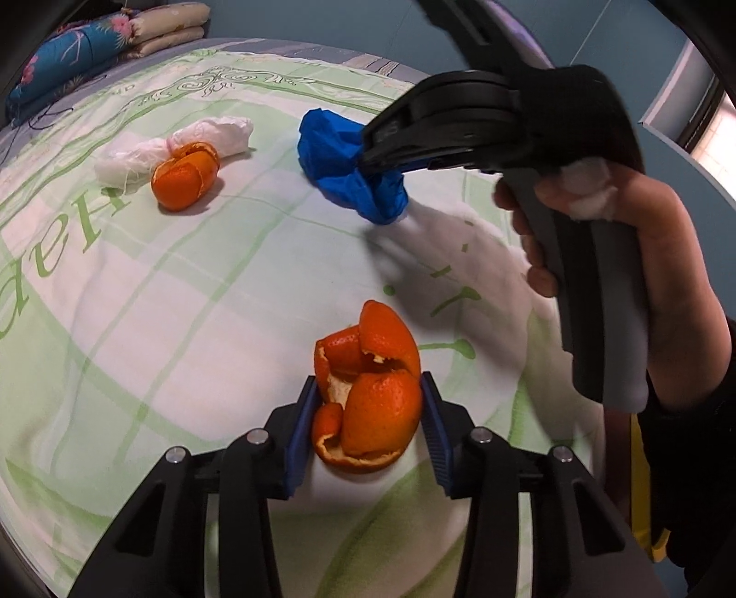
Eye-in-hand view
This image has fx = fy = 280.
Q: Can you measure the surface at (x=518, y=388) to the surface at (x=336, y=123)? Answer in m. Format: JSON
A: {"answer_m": 0.227}
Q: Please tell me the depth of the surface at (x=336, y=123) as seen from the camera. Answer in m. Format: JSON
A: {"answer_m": 0.184}
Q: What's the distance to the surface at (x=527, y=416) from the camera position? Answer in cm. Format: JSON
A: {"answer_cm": 13.7}
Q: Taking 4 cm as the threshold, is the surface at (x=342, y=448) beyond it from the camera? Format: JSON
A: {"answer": true}
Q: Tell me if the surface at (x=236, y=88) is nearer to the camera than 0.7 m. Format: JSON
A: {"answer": true}
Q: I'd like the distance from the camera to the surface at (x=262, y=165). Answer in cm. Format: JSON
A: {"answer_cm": 20.3}
